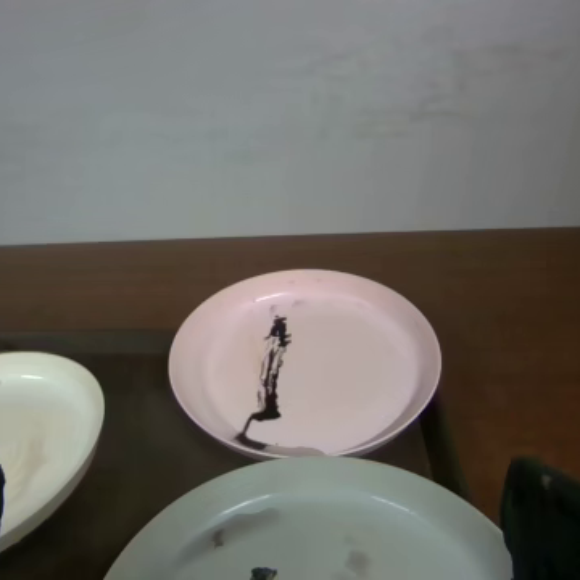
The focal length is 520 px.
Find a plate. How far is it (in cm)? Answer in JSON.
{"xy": [308, 361], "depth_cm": 38.3}
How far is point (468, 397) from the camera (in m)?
0.357
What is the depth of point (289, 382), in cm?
36.9
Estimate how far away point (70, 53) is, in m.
0.561
